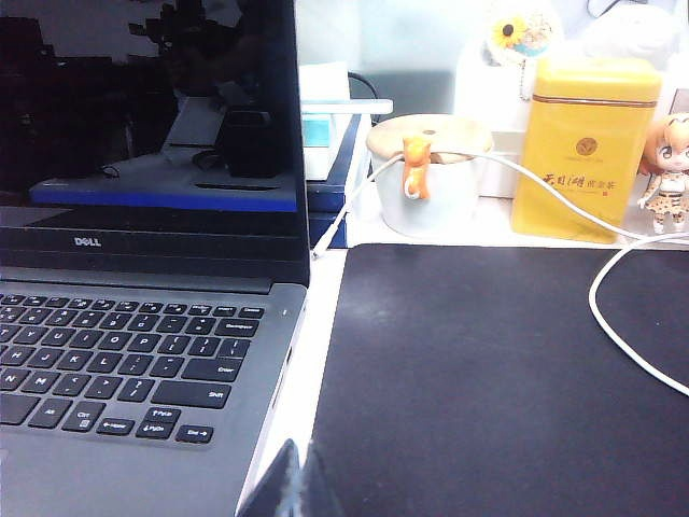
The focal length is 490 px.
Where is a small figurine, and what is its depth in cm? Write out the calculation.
Position in the image: (665, 151)
Edges: (663, 117), (663, 228)
Apparent span = 228 - 117 = 111 px
Actual span ≈ 8.9 cm
Distance = focal length · actual span / apparent span = 490 · 8.9 / 111 = 39.3 cm
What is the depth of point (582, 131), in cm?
36.5
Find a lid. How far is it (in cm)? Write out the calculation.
Position in the image: (448, 131)
Edges: (367, 138), (491, 138)
Apparent span = 491 - 367 = 124 px
Actual span ≈ 9.9 cm
Distance = focal length · actual span / apparent span = 490 · 9.9 / 124 = 39.1 cm
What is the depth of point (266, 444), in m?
0.256
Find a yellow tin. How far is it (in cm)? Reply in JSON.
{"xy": [592, 107], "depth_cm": 35.4}
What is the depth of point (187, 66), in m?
0.281
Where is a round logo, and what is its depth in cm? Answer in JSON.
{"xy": [587, 145], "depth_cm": 37.0}
